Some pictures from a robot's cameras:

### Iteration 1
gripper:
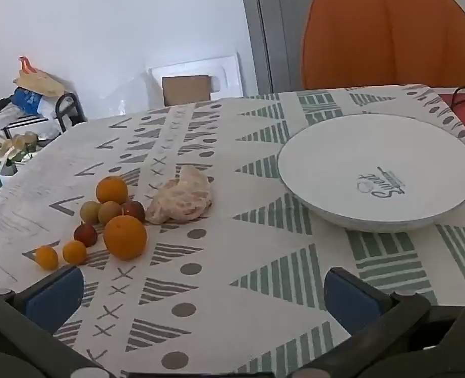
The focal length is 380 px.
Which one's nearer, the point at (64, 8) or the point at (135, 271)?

point at (135, 271)

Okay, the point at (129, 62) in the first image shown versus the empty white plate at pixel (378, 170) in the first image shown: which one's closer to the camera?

empty white plate at pixel (378, 170) in the first image shown


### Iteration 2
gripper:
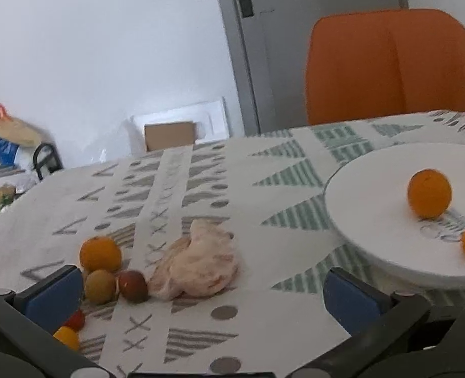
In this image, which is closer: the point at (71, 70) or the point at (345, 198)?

point at (345, 198)

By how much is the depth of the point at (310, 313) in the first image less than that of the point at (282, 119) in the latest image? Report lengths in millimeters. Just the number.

1500

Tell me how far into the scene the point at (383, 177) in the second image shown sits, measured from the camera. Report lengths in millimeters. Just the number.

332

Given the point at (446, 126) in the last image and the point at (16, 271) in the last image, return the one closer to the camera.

point at (16, 271) in the last image

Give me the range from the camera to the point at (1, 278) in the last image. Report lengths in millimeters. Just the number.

322

